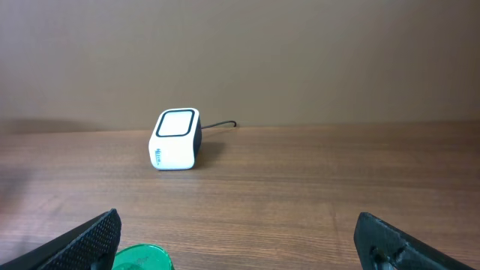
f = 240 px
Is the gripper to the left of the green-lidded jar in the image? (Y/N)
N

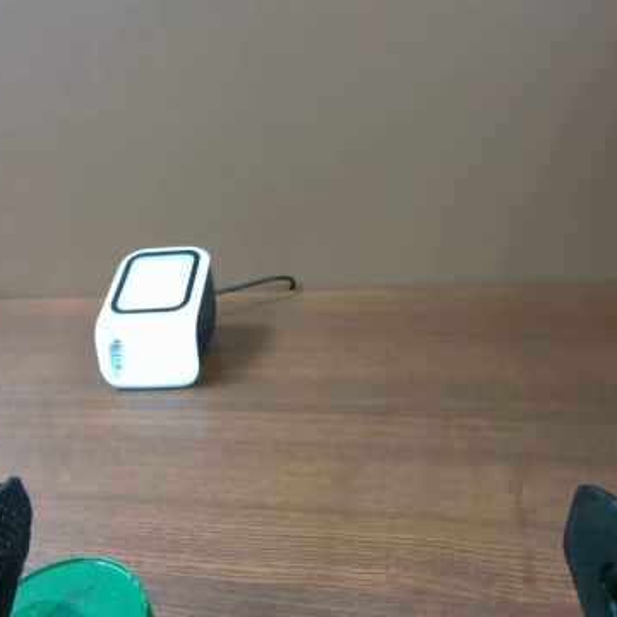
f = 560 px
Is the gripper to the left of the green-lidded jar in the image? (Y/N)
N

